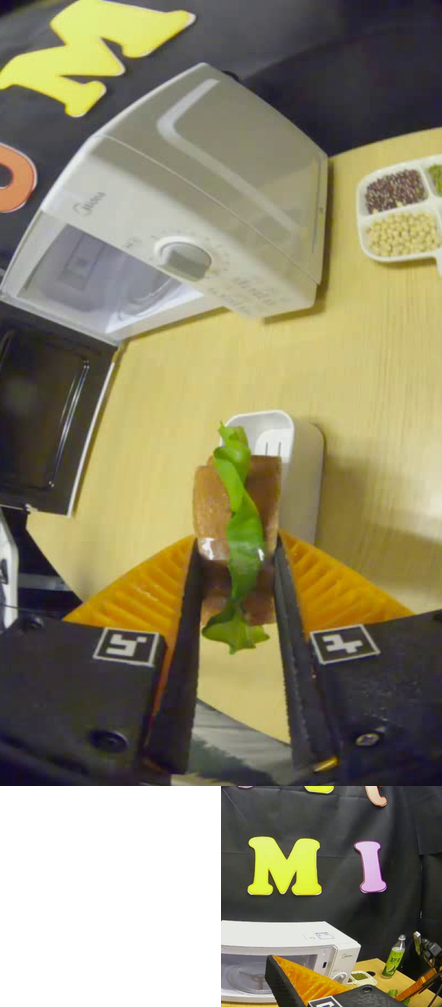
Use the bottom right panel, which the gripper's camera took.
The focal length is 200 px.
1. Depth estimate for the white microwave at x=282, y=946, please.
44.3cm.
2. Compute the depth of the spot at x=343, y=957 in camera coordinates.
48.2cm.
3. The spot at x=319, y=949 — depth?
47.5cm.
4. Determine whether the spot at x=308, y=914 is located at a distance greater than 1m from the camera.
No.
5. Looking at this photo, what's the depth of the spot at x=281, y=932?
56.5cm.
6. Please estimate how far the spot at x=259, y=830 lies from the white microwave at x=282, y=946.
57.1cm.
